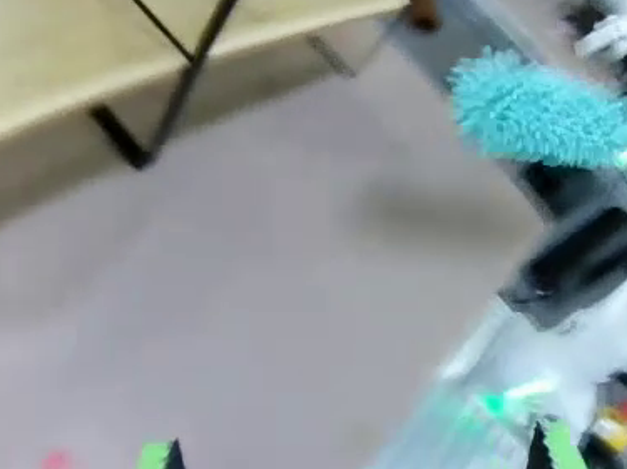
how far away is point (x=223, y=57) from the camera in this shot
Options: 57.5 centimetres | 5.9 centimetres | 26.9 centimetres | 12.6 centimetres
57.5 centimetres
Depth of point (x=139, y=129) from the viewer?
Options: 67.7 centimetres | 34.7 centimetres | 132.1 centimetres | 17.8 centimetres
67.7 centimetres
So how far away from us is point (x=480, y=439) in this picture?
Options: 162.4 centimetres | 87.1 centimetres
87.1 centimetres
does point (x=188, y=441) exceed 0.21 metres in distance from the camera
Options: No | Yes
Yes
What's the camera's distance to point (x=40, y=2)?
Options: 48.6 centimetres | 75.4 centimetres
48.6 centimetres
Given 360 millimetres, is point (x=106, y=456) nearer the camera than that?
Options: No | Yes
No
